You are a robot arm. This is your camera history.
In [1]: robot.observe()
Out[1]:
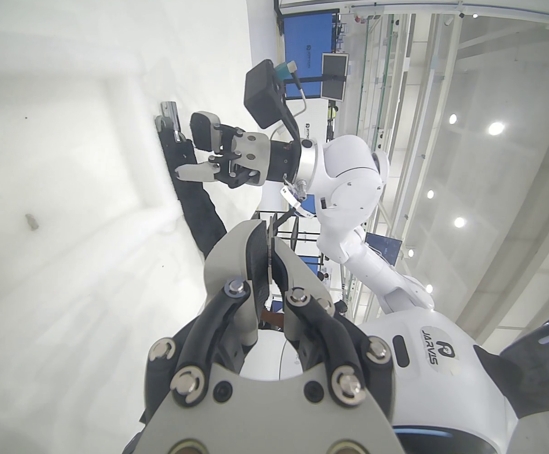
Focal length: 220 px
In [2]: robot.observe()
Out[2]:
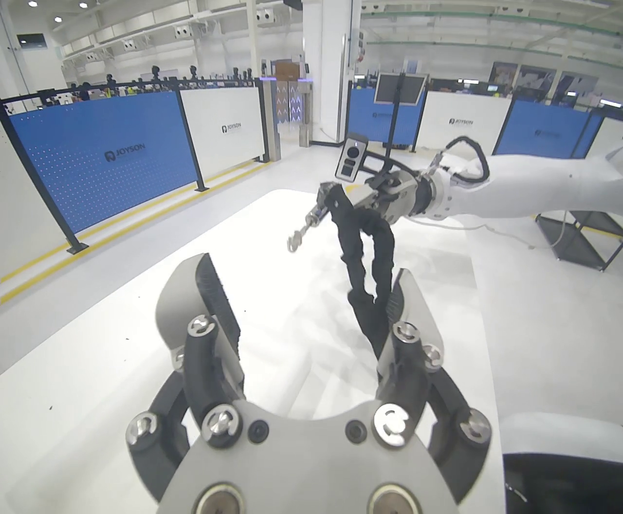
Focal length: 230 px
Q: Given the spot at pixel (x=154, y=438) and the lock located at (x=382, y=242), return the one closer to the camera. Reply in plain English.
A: The spot at pixel (x=154, y=438) is closer to the camera.
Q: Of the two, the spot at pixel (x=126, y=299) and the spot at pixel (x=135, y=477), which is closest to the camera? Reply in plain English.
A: The spot at pixel (x=135, y=477) is closer.
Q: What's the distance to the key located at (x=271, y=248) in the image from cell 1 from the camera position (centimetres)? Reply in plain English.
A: About 12.6 cm.
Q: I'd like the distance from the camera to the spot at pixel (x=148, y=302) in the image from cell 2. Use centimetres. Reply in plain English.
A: It's 36.9 cm away.
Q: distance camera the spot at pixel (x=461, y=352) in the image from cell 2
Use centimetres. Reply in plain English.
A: 29.9 cm or so.
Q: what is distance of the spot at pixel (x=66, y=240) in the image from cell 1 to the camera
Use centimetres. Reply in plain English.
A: It's 15.8 cm away.
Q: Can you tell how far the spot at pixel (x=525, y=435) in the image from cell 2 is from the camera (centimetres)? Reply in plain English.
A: Estimated at 57.5 cm.
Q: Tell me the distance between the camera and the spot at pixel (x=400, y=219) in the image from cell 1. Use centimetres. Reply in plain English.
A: Close to 515.9 cm.
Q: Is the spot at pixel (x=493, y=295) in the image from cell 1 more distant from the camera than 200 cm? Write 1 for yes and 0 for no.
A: 1
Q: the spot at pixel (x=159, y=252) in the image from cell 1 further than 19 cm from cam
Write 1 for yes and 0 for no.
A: 1
